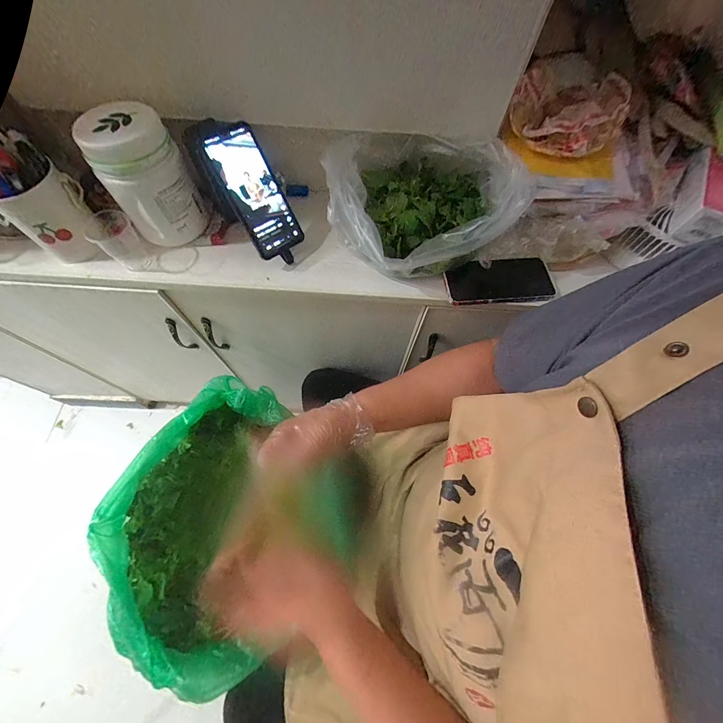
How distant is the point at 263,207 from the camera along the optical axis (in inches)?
18.27

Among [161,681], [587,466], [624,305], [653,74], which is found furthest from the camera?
[653,74]

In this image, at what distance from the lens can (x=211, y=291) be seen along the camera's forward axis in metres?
0.498

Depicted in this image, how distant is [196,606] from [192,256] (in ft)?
1.643

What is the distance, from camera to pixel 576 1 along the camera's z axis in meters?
0.354

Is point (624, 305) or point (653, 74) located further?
point (653, 74)

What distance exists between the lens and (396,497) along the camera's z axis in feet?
1.519

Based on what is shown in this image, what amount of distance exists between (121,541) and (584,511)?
21.73 inches

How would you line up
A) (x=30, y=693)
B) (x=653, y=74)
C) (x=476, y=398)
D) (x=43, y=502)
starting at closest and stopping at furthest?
(x=476, y=398), (x=653, y=74), (x=30, y=693), (x=43, y=502)

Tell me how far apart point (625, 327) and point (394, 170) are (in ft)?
1.242

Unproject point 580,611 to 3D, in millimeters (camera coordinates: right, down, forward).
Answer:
(125, 143, 188)

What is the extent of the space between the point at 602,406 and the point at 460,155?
0.381m

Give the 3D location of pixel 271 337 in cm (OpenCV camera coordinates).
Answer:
(-17.8, -4.8, 65.1)

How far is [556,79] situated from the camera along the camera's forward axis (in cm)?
42.1

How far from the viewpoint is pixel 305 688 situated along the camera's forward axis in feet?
1.514

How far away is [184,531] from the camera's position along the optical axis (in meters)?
0.516

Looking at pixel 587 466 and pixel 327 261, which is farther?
pixel 327 261

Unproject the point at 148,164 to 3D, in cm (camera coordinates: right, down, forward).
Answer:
(-26.4, -24.5, 40.8)

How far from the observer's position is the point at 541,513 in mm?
221

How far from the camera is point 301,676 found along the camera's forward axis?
0.469 meters

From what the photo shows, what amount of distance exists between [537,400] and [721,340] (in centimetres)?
11.3

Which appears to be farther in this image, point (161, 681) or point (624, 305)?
point (161, 681)

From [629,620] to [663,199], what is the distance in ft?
1.742
